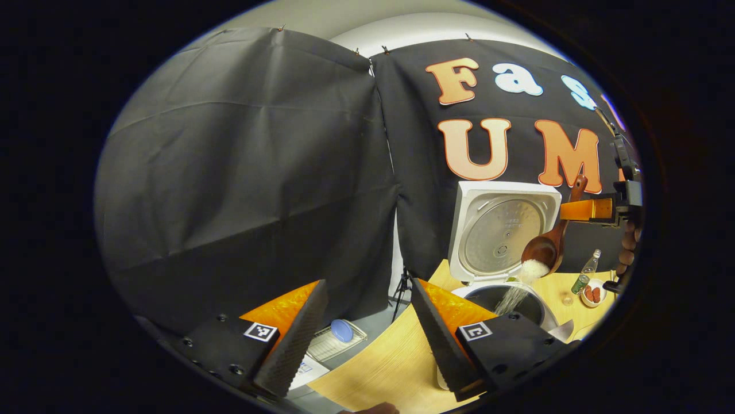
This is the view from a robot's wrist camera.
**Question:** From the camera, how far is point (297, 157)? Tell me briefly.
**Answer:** About 514 millimetres from the camera.

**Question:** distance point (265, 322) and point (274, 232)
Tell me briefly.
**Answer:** Approximately 450 millimetres.

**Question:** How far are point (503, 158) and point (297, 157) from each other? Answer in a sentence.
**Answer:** That's roughly 768 millimetres.

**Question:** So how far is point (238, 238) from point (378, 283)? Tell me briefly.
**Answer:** roughly 925 millimetres

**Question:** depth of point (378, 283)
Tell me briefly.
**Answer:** Roughly 1087 millimetres.

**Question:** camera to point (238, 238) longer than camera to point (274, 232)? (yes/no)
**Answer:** No.

